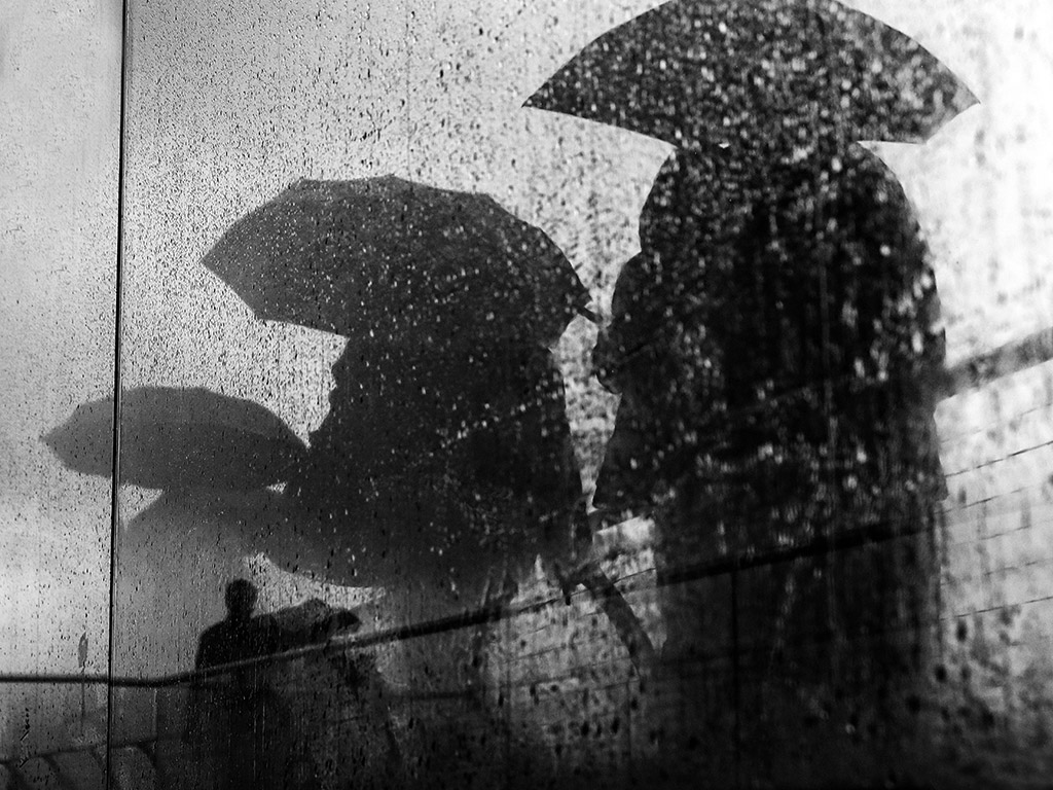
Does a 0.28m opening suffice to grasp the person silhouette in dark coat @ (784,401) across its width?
nope
